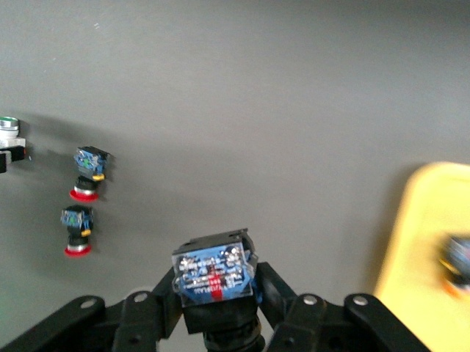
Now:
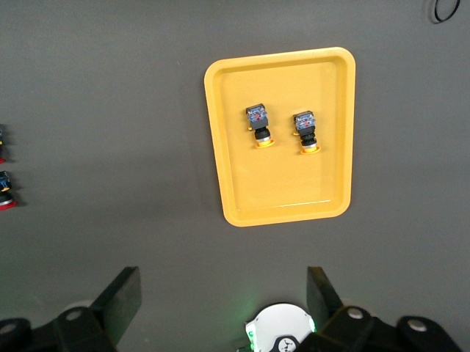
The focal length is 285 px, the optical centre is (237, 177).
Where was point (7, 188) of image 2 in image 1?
[88, 230]
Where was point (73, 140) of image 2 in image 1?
[187, 198]
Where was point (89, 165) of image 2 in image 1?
[194, 234]
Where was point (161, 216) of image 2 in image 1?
hidden
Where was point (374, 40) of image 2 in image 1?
out of view
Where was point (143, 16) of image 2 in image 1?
[348, 73]
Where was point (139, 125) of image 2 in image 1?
[281, 206]
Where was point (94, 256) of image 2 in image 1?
hidden
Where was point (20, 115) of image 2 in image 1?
[135, 150]
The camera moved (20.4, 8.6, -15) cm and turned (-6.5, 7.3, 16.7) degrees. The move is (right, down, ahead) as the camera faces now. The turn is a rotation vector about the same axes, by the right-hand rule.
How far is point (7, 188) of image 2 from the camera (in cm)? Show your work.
Match in image 1: (88, 230)
Lens distortion: small
Without the rotation = (88, 230) rotated by (6.5, -7.3, -16.7) degrees = (62, 248)
Parallax in y = 248 - 188 = 60 px
Pixels from centre = 248 - 177 = 71 px
Depth = (focal length × move down - pixels from centre × move ahead) / parallax = (285 × 8.6 - 71 × (-15)) / 60 = (2451 - (-1065)) / 60 = 3516 / 60 = 58.6 cm
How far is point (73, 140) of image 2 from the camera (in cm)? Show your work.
Match in image 1: (187, 198)
Lens distortion: small
Without the rotation = (187, 198) rotated by (6.5, -7.3, -16.7) degrees = (153, 185)
Parallax in x = 153 - 73 = 80 px
Pixels from centre = 153 - 237 = -84 px
Depth = (focal length × move right - pixels from centre × move ahead) / parallax = (285 × 20.4 - (-84) × (-15)) / 80 = (5814 - 1260) / 80 = 4554 / 80 = 56.9 cm
